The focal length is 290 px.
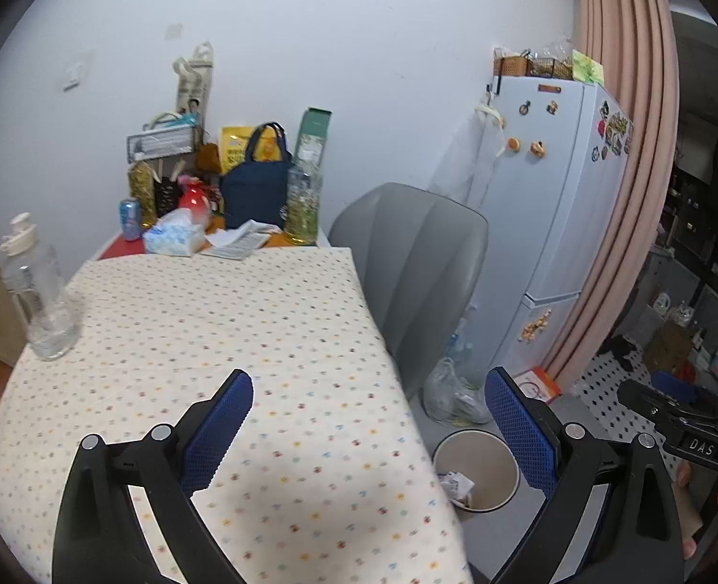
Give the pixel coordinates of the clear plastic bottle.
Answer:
[38, 294]

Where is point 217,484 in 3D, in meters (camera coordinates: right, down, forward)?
(-0.145, 0.196, 0.225)

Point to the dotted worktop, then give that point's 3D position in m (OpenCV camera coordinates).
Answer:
[215, 318], at (-0.237, 0.044, 0.441)

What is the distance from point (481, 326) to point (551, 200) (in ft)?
2.12

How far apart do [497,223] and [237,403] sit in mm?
1220

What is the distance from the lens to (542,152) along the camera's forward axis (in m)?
0.81

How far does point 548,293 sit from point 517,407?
1141 millimetres

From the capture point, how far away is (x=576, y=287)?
107.2 centimetres

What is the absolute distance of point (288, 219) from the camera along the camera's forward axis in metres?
0.70

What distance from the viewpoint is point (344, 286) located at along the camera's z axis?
0.58m

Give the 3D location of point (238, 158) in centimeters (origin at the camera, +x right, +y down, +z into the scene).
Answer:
(-36.9, -40.4, 77.2)

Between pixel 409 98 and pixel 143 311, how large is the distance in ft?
3.69

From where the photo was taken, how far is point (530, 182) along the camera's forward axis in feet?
2.96

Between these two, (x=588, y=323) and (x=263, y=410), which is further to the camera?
(x=588, y=323)

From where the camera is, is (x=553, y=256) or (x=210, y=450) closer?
(x=210, y=450)

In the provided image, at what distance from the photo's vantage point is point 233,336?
415 mm

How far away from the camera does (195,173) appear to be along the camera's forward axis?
83.6cm

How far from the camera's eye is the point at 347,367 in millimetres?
401

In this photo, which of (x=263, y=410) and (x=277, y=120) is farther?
(x=277, y=120)
